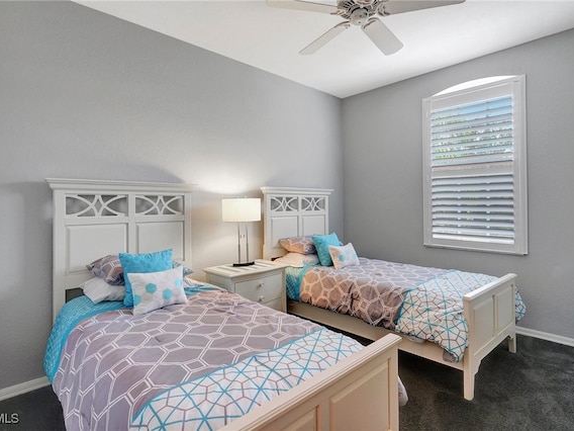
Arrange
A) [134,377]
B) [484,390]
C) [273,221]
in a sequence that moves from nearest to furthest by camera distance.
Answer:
1. [134,377]
2. [484,390]
3. [273,221]

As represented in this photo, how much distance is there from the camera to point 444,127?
3.74m

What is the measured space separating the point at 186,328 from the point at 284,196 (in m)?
2.32

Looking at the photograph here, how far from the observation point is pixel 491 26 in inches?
113

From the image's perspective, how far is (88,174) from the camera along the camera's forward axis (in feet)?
7.86

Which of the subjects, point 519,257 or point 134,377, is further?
point 519,257

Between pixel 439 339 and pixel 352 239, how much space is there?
8.34 ft

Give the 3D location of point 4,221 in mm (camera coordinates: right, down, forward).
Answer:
(-1893, 37, 2052)

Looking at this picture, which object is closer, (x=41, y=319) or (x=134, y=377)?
(x=134, y=377)

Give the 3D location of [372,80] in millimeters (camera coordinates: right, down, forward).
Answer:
(1054, -1676, 4013)

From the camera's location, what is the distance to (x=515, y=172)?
3.25m

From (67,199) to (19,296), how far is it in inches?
28.7

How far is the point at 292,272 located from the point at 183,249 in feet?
3.65

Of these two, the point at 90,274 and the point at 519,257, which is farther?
the point at 519,257

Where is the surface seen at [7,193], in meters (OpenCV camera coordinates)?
(-1.88, -0.15, 2.06)

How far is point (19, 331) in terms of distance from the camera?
83.0 inches

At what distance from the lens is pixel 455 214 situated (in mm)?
3672

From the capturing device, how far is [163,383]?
3.71ft

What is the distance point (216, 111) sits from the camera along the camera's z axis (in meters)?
3.20

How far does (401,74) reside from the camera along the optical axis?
12.6ft

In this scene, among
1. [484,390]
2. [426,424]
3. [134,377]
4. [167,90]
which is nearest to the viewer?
[134,377]

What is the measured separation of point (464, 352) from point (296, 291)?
4.87 ft

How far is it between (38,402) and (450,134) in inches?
174
